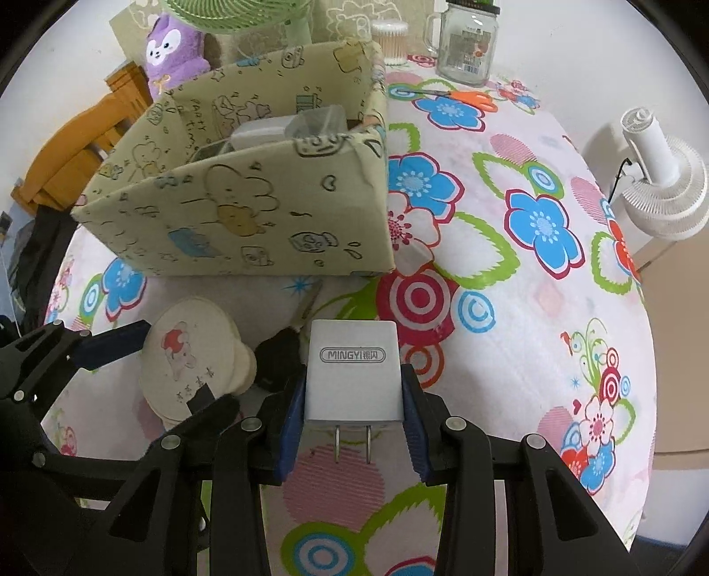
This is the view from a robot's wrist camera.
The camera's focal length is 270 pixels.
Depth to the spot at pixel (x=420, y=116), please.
around 23.5 cm
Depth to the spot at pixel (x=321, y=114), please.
around 14.8 cm
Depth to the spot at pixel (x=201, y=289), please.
around 17.9 cm
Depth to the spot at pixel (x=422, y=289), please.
around 16.6 cm
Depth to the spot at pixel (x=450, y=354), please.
around 15.0 cm
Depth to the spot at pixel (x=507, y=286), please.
around 16.1 cm
